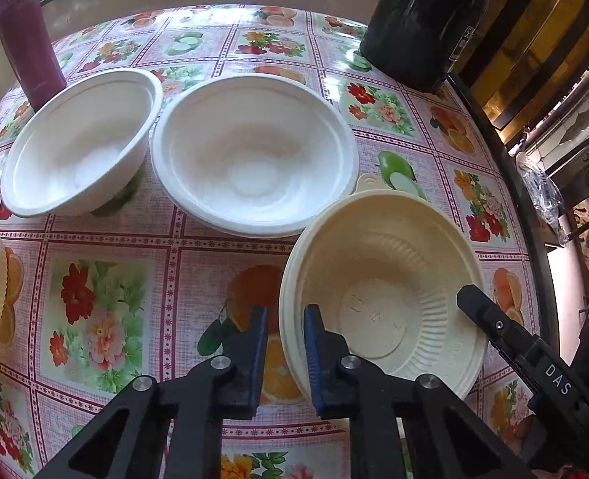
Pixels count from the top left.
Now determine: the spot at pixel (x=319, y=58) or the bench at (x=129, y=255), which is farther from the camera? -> the spot at pixel (x=319, y=58)
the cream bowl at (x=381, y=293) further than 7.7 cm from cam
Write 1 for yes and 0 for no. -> 1
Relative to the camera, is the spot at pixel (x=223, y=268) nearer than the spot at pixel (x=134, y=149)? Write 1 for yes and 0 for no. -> 0
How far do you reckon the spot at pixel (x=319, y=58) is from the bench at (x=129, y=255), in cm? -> approx. 32.8 cm
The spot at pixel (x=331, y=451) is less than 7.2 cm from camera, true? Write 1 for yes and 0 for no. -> 0
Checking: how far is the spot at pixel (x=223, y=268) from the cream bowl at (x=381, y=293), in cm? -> approx. 10.9 cm
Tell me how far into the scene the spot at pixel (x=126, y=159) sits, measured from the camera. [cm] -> approx. 12.8 cm
